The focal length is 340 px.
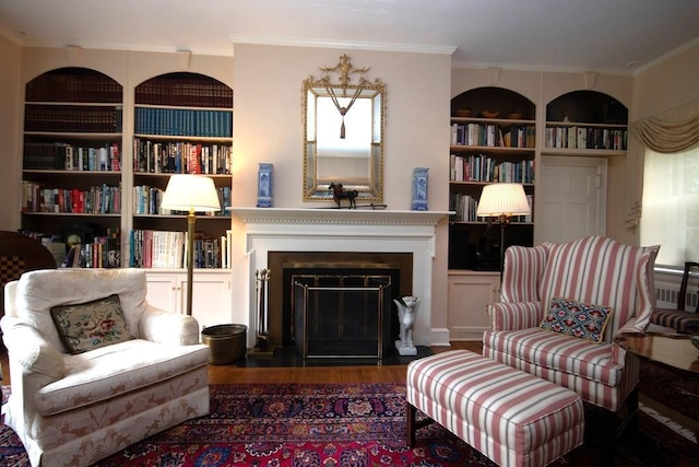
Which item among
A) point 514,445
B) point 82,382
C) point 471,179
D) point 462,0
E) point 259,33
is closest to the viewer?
point 514,445

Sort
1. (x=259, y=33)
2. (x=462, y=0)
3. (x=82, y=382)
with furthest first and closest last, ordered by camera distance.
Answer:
(x=259, y=33) → (x=462, y=0) → (x=82, y=382)

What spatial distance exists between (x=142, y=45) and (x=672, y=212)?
520 cm

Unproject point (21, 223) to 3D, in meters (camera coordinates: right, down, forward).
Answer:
(-3.06, -0.09, 3.17)

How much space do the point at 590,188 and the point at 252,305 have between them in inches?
148

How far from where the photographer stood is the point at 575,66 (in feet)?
11.3

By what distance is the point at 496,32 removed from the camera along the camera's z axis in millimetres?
2859

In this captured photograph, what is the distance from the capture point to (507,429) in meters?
1.25

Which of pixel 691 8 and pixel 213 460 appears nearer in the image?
pixel 213 460

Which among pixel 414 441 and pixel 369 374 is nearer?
pixel 414 441

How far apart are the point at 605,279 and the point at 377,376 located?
1.64 m

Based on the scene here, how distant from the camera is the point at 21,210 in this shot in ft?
10.3

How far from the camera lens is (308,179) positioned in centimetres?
303

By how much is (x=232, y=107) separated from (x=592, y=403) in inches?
139

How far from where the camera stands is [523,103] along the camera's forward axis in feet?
12.2

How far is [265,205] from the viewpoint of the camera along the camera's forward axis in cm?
292

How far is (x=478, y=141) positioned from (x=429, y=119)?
697 mm

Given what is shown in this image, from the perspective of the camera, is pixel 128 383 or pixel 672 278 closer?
pixel 128 383

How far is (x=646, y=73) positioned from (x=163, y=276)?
5108mm

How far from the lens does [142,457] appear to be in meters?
1.60

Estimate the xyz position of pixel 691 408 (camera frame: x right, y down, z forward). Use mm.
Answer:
(2012, 1027, 2002)

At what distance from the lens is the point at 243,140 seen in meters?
3.00

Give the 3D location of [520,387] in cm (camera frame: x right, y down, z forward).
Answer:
(71, 64, 142)
